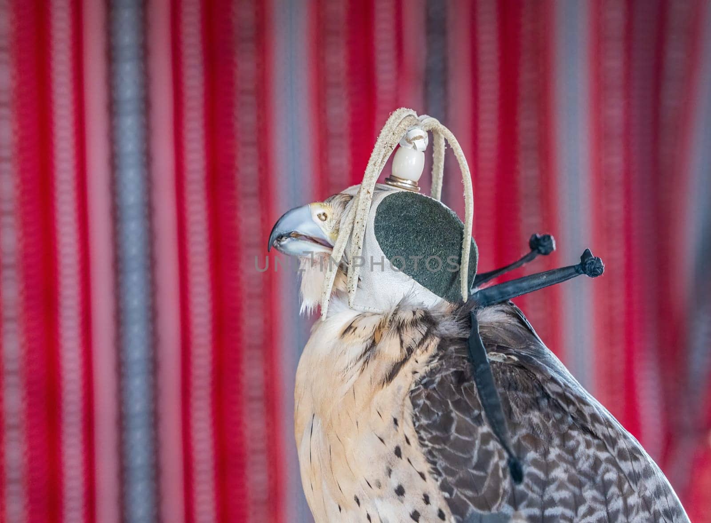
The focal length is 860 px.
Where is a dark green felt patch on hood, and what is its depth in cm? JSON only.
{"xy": [424, 241], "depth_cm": 30.5}
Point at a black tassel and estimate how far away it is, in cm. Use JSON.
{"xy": [491, 398], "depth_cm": 28.2}
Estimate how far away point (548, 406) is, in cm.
30.1
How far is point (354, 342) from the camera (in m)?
0.31
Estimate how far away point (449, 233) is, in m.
0.31
